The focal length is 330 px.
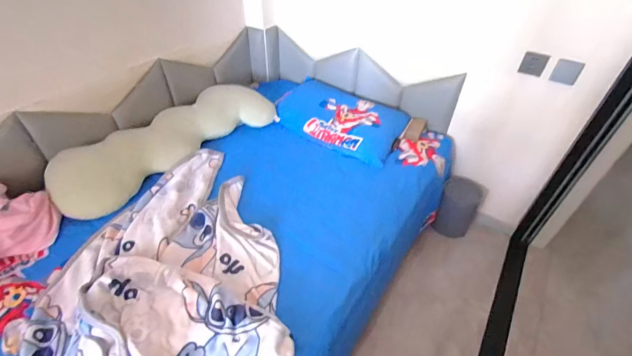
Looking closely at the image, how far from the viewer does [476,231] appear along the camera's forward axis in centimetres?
152.6

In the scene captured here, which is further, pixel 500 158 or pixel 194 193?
pixel 500 158

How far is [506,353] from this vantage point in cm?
117.7

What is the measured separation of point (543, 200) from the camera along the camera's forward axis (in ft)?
4.38

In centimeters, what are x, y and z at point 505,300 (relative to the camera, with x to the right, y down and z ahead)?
(75.7, 48.8, 130.0)

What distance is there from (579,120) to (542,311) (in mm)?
721

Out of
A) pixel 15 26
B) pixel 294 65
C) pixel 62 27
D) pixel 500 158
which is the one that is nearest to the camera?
pixel 15 26

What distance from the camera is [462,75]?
129.8cm

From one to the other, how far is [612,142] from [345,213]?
0.93 meters

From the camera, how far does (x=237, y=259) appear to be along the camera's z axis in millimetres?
987

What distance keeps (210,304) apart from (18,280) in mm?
526

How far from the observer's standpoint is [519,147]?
126.6 cm

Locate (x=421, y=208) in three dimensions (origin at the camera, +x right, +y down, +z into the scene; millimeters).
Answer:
(428, 124, 1321)

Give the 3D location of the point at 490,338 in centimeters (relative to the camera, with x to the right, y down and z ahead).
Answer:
(65.1, 59.9, 121.8)

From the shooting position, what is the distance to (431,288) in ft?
4.34

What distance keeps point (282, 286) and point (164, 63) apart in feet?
3.20

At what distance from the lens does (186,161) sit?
47.88 inches

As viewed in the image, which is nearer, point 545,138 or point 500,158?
point 545,138

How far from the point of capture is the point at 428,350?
1.17 m

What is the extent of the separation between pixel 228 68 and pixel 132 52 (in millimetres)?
448

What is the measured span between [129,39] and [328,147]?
0.82 m

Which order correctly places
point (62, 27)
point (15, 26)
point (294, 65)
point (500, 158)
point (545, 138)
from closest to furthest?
point (15, 26) → point (62, 27) → point (545, 138) → point (500, 158) → point (294, 65)
